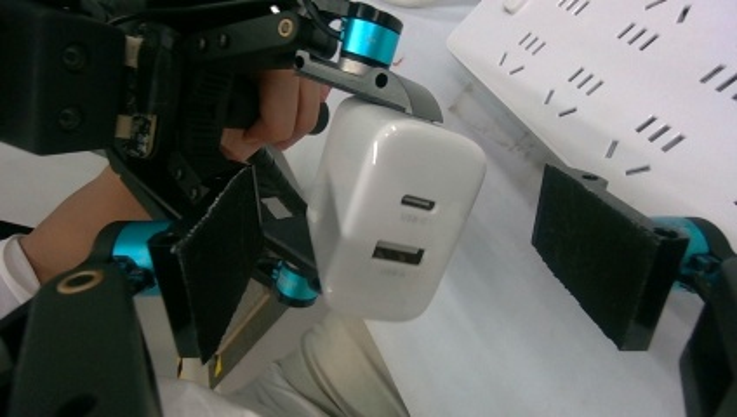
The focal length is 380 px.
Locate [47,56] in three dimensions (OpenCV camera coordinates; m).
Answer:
(-0.096, -0.045, 0.112)

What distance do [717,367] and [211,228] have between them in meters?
0.094

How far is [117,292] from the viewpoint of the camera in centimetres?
6.4

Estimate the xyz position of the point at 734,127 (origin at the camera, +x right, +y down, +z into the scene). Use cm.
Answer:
(12.3, -2.7, 12.6)

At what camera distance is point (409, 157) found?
0.254 ft

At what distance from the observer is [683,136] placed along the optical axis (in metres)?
0.135

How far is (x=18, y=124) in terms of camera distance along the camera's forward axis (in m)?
0.115

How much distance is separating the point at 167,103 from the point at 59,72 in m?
0.031

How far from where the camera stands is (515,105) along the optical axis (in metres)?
0.191

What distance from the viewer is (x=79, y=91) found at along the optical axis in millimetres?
123

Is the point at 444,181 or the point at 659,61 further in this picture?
the point at 659,61

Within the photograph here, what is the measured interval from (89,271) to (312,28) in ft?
0.290

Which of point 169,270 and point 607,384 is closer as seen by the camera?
point 169,270

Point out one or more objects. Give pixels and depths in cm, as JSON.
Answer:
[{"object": "flat white power strip", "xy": [626, 79], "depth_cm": 15.6}]

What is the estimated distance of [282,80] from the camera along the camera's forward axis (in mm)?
178

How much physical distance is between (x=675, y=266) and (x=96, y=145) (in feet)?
0.565

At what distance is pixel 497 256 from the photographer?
0.657ft

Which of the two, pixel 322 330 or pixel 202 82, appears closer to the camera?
pixel 202 82
